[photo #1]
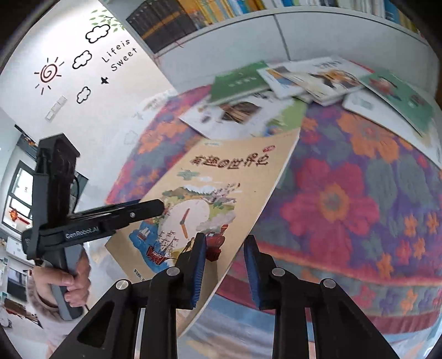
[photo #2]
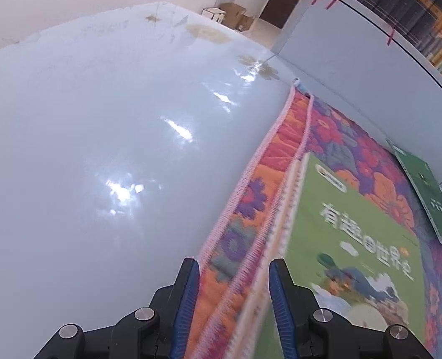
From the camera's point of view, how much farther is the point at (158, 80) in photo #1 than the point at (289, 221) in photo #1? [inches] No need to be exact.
57

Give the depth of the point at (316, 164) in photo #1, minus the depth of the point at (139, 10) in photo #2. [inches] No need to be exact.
-8

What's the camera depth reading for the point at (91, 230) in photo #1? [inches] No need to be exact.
5

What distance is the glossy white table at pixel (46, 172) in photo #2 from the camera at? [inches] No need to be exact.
6

